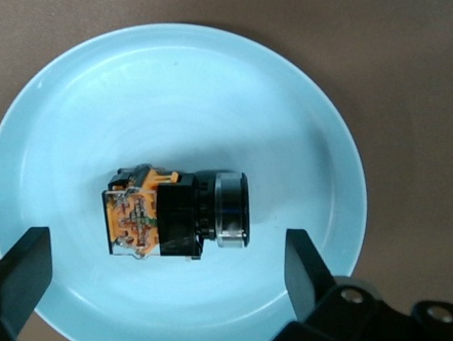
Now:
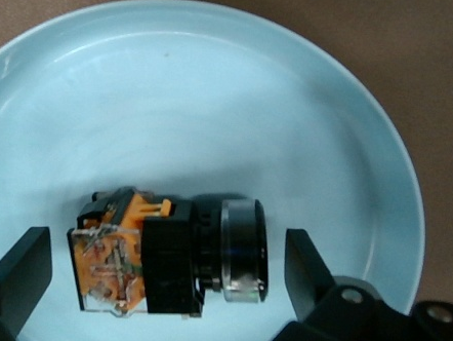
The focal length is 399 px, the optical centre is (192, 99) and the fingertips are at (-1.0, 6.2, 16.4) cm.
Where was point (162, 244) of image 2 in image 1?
[172, 203]
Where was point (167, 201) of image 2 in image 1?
[175, 173]
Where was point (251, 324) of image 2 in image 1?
[238, 264]
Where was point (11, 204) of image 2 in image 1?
[55, 177]
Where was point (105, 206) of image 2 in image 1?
[128, 177]
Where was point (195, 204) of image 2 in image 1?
[196, 177]
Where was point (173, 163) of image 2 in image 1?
[179, 145]
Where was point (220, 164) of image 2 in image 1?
[215, 147]
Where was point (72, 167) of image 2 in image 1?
[102, 148]
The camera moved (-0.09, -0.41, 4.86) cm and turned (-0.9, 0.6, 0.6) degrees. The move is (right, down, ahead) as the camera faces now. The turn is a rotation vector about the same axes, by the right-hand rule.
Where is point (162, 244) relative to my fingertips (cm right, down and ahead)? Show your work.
In image 1: (172, 203)
Lens distortion: small
With the camera's turn undone = (172, 203) rotated by (0.9, -0.6, -0.6) degrees = (169, 197)
Parallax in y = 197 − 244 = -47 px
Pixels from centre = 197 − 99 = 98 px
Depth = (focal length × move down − pixels from centre × move ahead) ÷ parallax = (399 × (-0.41) − 98 × 4.86) ÷ (-47) = (-163.59 − 476.28) ÷ (-47) = -639.87 ÷ (-47) = 13.6 cm
Right of the camera = (x − centre x) × depth ÷ focal length = (162 − 192) × 13.6 ÷ 399 = -1.0 cm
Down from the camera = (y − centre y) × depth ÷ focal length = (244 − 99) × 13.6 ÷ 399 = 4.9 cm
From the fingertips = (right, down, depth) − fingertips = (-1.0, 4.9, 13.6) − (-1.0, 6.2, 16.4) = (0.0, -1.3, -2.8) cm
Would closing now pinch that exact spot? maybe
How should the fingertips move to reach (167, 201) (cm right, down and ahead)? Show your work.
In image 1: (175, 173)
Lens distortion: small
With the camera's turn undone = (175, 173) rotated by (0.9, -0.6, -0.6) degrees = (172, 167)
Parallax in y = 167 − 201 = -34 px
Pixels from centre = 167 − 99 = 68 px
Depth = (focal length × move down − pixels from centre × move ahead) ÷ parallax = (399 × (-0.41) − 68 × 4.86) ÷ (-34) = (-163.59 − 330.48) ÷ (-34) = -494.07 ÷ (-34) = 14.5 cm
Right of the camera = (x − centre x) × depth ÷ focal length = (167 − 192) × 14.5 ÷ 399 = -0.9 cm
Down from the camera = (y − centre y) × depth ÷ focal length = (201 − 99) × 14.5 ÷ 399 = 3.7 cm
From the fingertips = (right, down, depth) − fingertips = (-0.9, 3.7, 14.5) − (-1.0, 6.2, 16.4) = (0.1, -2.5, -1.9) cm
Would closing now pinch that exact spot? no
